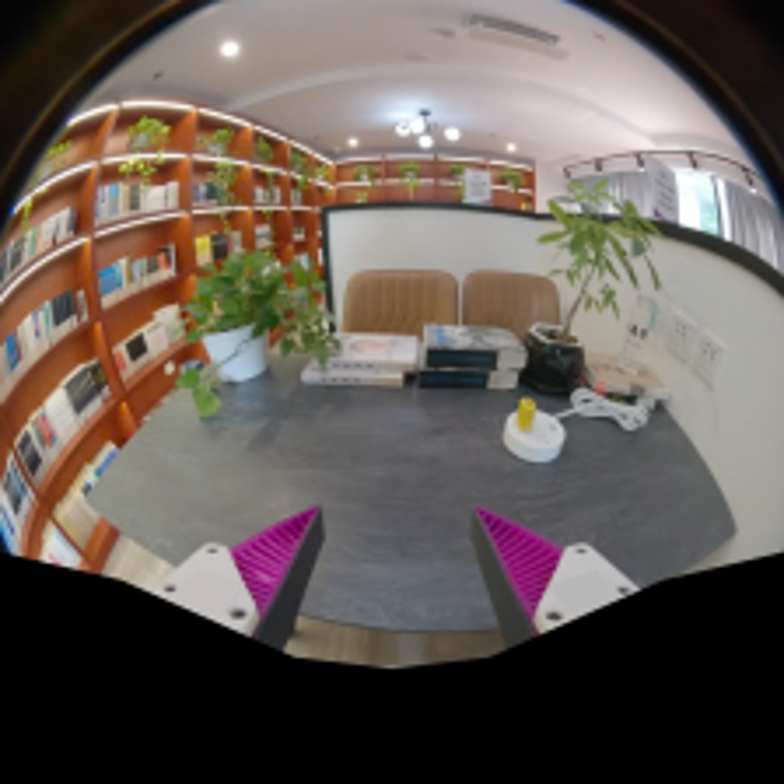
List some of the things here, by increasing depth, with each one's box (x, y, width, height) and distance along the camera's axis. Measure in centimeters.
1. white round base: [504, 410, 63, 52]; 41.5 cm
2. yellow cylinder: [518, 399, 18, 31]; 41.8 cm
3. white coiled cable: [553, 388, 98, 42]; 51.4 cm
4. potted plant: [175, 248, 165, 168]; 53.1 cm
5. book: [584, 354, 84, 45]; 55.8 cm
6. book: [424, 326, 104, 45]; 58.2 cm
7. book: [416, 368, 106, 20]; 59.6 cm
8. book: [301, 360, 105, 28]; 63.1 cm
9. brown leather chair: [462, 270, 98, 70]; 106.1 cm
10. brown leather chair: [343, 270, 115, 66]; 107.7 cm
11. potted plant: [399, 161, 21, 39]; 386.7 cm

